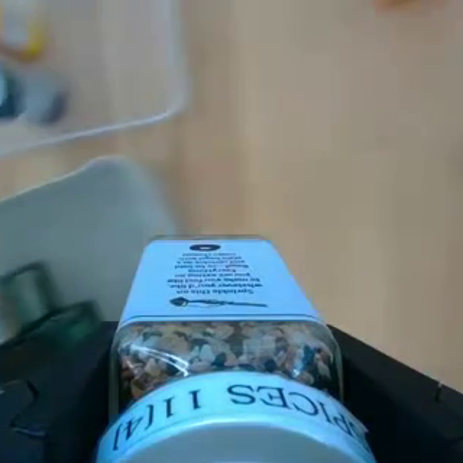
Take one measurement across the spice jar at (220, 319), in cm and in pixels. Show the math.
Actual span ≈ 3.9 cm
Edge pixels: (119, 327), (316, 313)
Span in pixels = √((316 - 119)² + (327 - 313)²) = 197 px
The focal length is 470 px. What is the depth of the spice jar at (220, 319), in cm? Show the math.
Depth = focal length · actual span / span in pixels = 470 · 3.9 / 197 = 9.3 cm
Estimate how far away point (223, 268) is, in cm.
11.6
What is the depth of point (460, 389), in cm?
34.2
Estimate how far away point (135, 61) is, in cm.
33.4
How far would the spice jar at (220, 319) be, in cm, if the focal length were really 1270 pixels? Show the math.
Depth = focal length · actual span / span in pixels = 1270 · 3.9 / 197 = 25.1 cm
